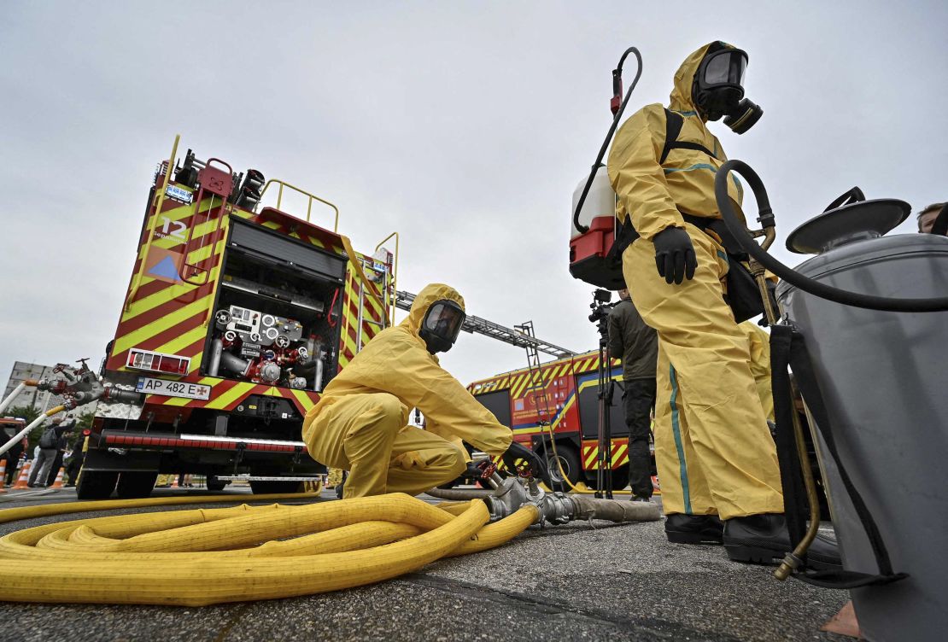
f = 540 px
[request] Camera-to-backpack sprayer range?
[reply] Approximately 1.94 m.
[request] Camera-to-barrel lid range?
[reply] Approximately 0.90 m.
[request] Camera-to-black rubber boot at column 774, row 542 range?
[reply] Approximately 1.22 m.
